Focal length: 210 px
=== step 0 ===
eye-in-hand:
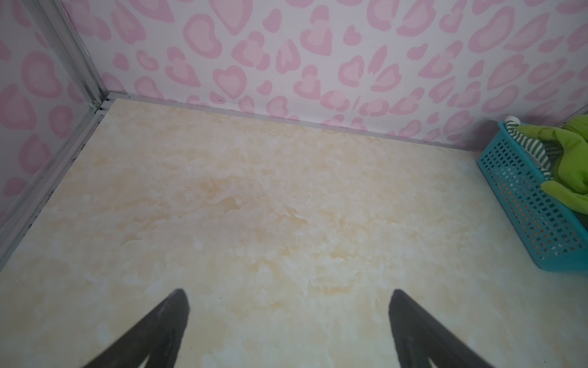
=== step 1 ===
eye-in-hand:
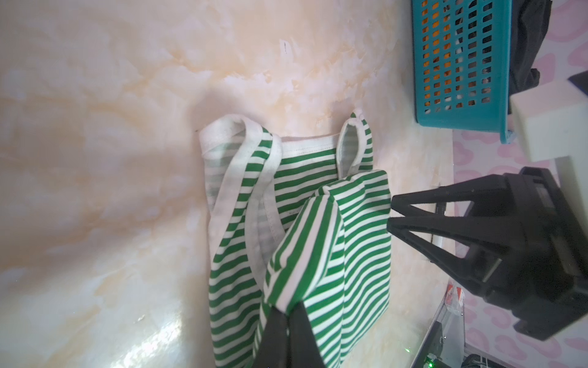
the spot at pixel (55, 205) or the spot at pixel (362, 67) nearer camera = the spot at pixel (55, 205)
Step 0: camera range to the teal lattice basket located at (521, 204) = 0.447 meters
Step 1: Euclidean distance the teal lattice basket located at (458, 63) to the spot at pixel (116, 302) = 0.395 meters
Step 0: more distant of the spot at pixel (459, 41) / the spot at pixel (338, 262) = the spot at pixel (459, 41)
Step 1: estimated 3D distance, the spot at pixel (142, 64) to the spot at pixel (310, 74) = 0.130 meters
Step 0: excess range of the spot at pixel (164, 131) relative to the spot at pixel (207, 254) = 0.106 meters
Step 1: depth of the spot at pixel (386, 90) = 0.275 meters
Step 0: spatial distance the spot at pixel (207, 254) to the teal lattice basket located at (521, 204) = 0.649 meters
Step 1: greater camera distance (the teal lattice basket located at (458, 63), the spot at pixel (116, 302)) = the teal lattice basket located at (458, 63)
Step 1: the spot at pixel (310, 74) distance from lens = 0.189 meters
